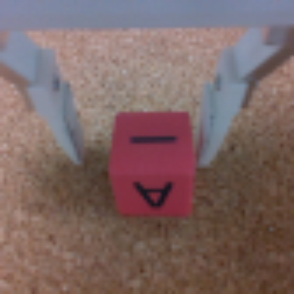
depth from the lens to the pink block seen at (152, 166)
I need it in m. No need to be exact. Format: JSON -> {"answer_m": 0.15}
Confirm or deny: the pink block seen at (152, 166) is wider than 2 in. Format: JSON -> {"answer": false}
